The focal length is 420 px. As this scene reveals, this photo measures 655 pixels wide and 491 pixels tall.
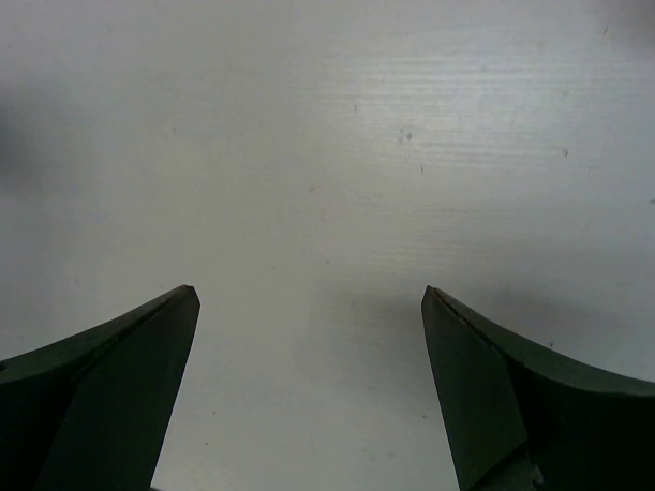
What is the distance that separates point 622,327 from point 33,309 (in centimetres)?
52.1

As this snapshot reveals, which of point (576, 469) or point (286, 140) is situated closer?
point (576, 469)

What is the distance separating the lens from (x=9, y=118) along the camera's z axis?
40.6 centimetres

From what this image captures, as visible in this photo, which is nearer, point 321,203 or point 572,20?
point 572,20

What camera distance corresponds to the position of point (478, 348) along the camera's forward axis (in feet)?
0.32

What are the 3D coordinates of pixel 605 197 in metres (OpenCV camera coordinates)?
(0.155, -0.027, 0.233)

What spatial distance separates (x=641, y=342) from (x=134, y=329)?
0.27 m

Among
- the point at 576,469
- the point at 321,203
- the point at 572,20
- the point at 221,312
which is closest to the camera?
the point at 576,469

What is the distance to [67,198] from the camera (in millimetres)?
394

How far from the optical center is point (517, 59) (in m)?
0.24

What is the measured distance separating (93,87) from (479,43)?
12.34 inches

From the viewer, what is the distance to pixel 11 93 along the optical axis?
0.40 metres

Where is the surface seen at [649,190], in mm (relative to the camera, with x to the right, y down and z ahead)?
(174, -30, 225)

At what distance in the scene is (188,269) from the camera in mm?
352

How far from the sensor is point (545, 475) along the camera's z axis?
0.07 meters

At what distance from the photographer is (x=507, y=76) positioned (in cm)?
24.2

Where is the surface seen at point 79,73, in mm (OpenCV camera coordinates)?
(-216, -150, 364)

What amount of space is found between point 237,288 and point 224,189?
79 mm

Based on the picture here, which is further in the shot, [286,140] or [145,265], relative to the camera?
[145,265]

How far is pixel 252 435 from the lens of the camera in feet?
1.16

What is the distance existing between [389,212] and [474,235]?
0.06 m

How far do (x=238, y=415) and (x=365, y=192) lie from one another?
0.720ft

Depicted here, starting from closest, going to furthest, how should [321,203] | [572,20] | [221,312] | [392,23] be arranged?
[572,20] < [392,23] < [321,203] < [221,312]
